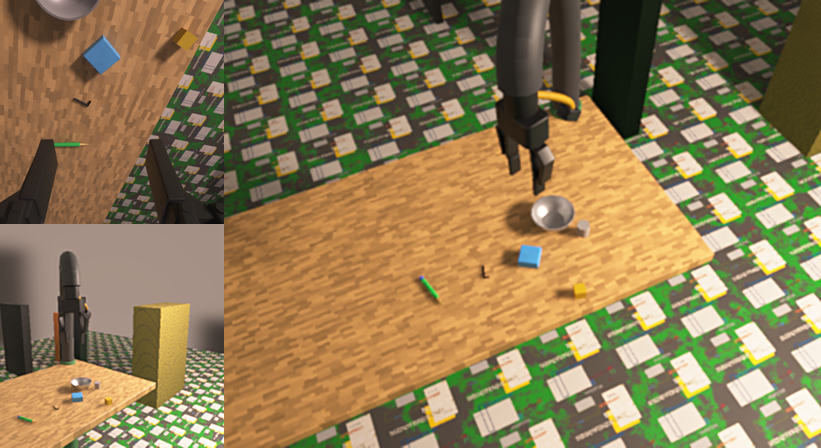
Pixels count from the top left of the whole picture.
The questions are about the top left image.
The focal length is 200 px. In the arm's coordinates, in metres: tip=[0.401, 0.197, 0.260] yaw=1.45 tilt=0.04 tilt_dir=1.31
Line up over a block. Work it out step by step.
Block: at (101, 54)
Spot straight below the gripper: (95, 50)
Error right in the picture: about 0.011 m
Error up in the picture: about -0.007 m
Picture right, in the arm's axes = (cos(yaw), sin(yaw)) = (cos(1.45), sin(1.45)) = (0.121, 0.993)
Picture up, in the arm's axes = (-sin(yaw), cos(yaw)) = (-0.993, 0.121)
Move = error right * picture right + error up * picture up = 0.011 * (0.121, 0.993) + (-0.007) * (-0.993, 0.121) = (0.008, 0.010) m
Target = tip + move = (0.401, 0.197) + (0.008, 0.010) = (0.409, 0.207) m
Distance to move = sqrt(0.008^2 + 0.010^2) = 0.013 m
Already lined up (within 0.02 m)? 0.013 < 0.02, so yes
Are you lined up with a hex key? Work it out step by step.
Hex key: at (83, 102)
Spot straight below the gripper: (95, 50)
Error right in the picture: about -0.027 m
Error up in the picture: about -0.111 m
Picture right, in the arm's axes = (cos(yaw), sin(yaw)) = (cos(1.45), sin(1.45)) = (0.121, 0.993)
Picture up, in the arm's axes = (-sin(yaw), cos(yaw)) = (-0.993, 0.121)
Move = error right * picture right + error up * picture up = -0.027 * (0.121, 0.993) + (-0.111) * (-0.993, 0.121) = (0.107, -0.040) m
Target = tip + move = (0.401, 0.197) + (0.107, -0.040) = (0.508, 0.157) m
Distance to move = sqrt(0.107^2 + (-0.040)^2) = 0.114 m
Lined up (within 0.02 m)? 0.114 >= 0.02, so no
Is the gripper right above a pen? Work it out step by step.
Pen: at (69, 144)
Spot straight below the gripper: (95, 50)
Error right in the picture: about -0.066 m
Error up in the picture: about -0.223 m
Picture right, in the arm's axes = (cos(yaw), sin(yaw)) = (cos(1.45), sin(1.45)) = (0.121, 0.993)
Picture up, in the arm's axes = (-sin(yaw), cos(yaw)) = (-0.993, 0.121)
Move = error right * picture right + error up * picture up = -0.066 * (0.121, 0.993) + (-0.223) * (-0.993, 0.121) = (0.213, -0.093) m
Target = tip + move = (0.401, 0.197) + (0.213, -0.093) = (0.614, 0.104) m
Distance to move = sqrt(0.213^2 + (-0.093)^2) = 0.232 m
Lined up (within 0.02 m)? 0.232 >= 0.02, so no
